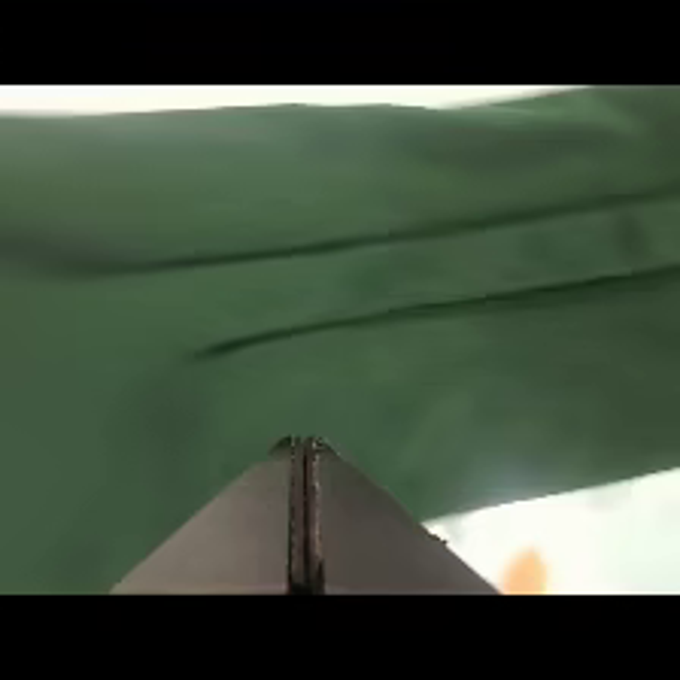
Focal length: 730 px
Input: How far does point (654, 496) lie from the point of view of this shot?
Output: 16.7 inches from the camera.
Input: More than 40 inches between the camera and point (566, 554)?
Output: No
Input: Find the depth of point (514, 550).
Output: 14.4 inches or so.
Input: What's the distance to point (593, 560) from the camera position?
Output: Estimated at 15.7 inches.
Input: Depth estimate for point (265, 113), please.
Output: It's 11.1 inches away.
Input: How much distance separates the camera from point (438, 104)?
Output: 13.2 inches from the camera.
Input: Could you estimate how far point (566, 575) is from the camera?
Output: It's roughly 15.2 inches from the lens.
